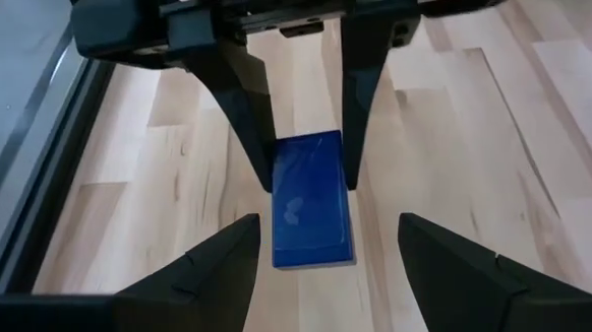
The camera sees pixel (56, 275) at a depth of 23.1 centimetres.
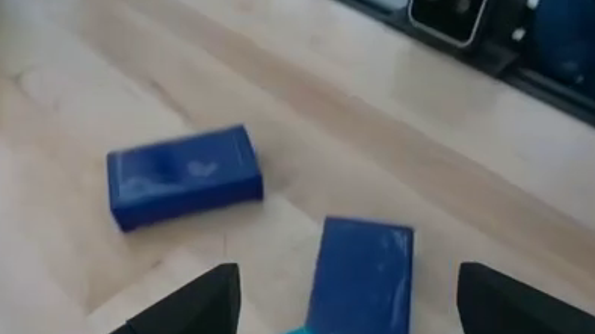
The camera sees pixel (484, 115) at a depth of 25.0 centimetres.
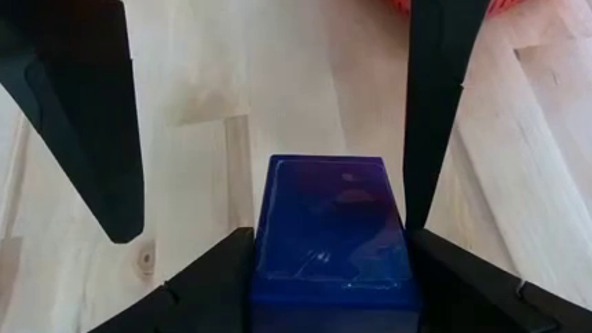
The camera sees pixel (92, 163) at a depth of 11.5 centimetres.
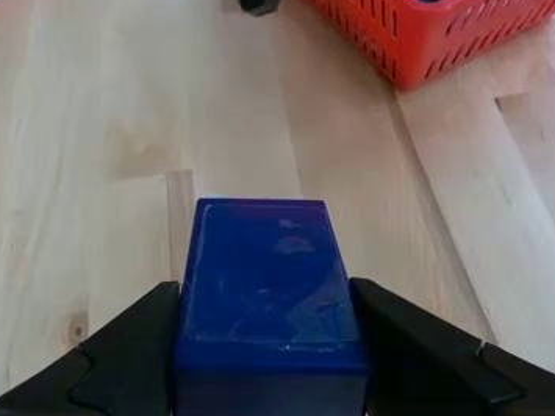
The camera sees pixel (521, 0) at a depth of 21.3 centimetres.
